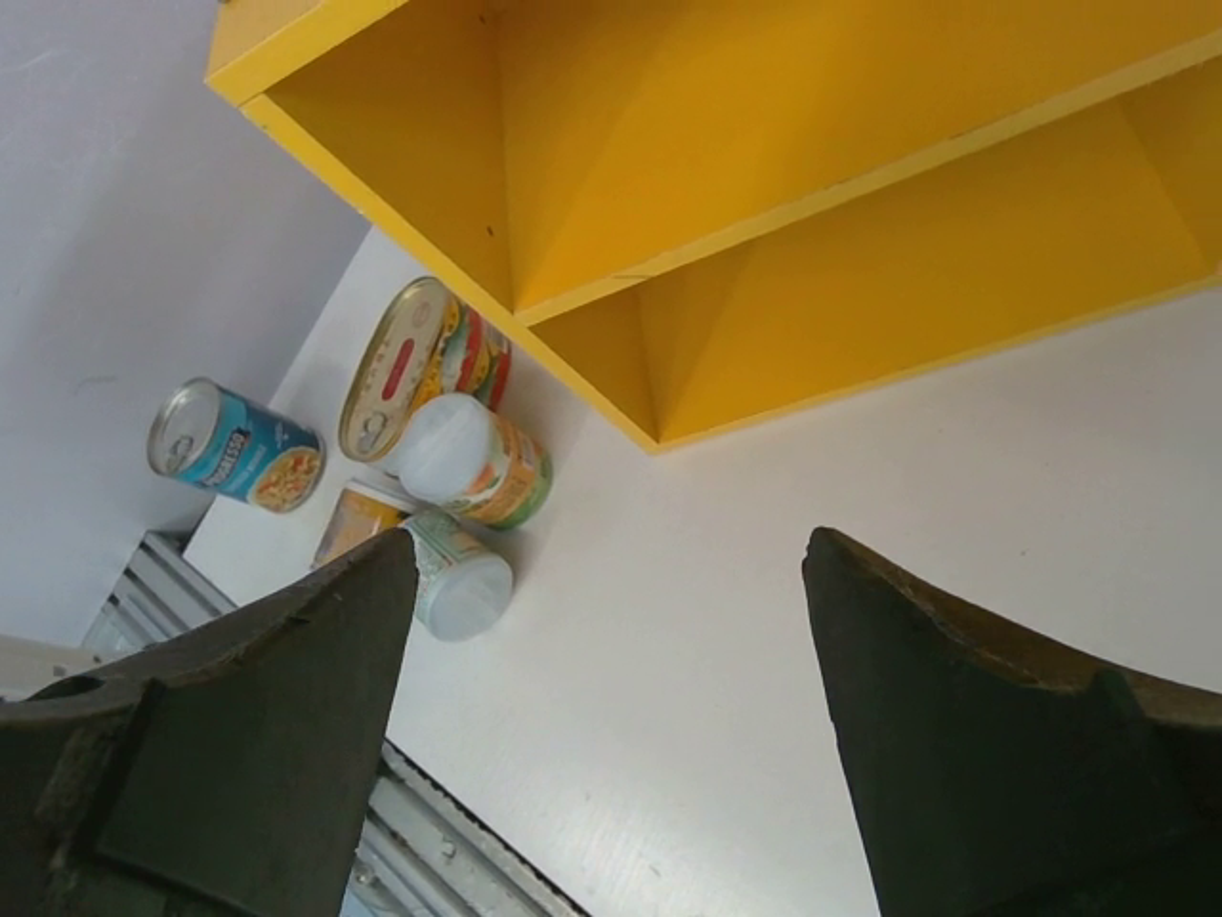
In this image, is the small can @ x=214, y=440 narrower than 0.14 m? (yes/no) yes
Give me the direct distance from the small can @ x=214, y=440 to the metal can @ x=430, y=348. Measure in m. 0.201
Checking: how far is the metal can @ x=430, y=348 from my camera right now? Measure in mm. 537
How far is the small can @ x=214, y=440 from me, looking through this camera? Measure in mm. 586
